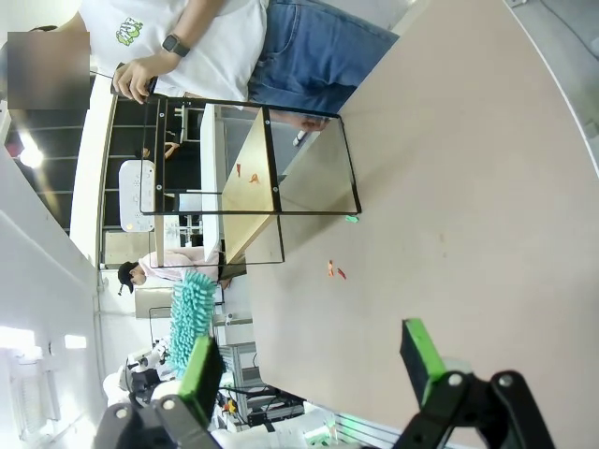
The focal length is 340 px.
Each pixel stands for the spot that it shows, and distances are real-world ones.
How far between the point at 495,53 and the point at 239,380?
2372mm

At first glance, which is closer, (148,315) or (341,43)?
(341,43)

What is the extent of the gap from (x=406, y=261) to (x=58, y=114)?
23.485 ft

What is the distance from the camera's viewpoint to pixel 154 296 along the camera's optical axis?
18.338 feet

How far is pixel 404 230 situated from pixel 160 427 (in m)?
0.439

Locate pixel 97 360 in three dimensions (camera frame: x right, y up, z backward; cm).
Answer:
(-326.4, -208.3, -445.6)

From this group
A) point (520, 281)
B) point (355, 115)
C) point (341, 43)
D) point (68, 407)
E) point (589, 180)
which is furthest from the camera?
point (68, 407)

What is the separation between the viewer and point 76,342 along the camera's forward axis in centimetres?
365.3

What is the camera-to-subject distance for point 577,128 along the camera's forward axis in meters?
0.227

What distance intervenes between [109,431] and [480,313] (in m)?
0.382

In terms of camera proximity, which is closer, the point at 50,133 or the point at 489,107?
the point at 489,107

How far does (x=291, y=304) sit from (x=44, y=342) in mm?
3338

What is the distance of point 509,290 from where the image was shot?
1.020 feet

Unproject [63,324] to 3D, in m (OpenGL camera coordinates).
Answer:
(-2.934, -1.147, -3.321)

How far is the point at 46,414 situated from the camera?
2.233m

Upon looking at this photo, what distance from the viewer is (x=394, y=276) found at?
0.498 metres

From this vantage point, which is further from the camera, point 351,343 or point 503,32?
point 351,343

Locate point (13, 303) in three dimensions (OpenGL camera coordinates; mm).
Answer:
(-2545, -640, -2148)

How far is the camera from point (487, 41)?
0.310 meters

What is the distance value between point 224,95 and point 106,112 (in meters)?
6.513

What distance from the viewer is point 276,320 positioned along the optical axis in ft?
3.270

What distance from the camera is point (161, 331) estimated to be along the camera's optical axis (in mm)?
5460

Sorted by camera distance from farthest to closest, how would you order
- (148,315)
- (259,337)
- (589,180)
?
(148,315) → (259,337) → (589,180)
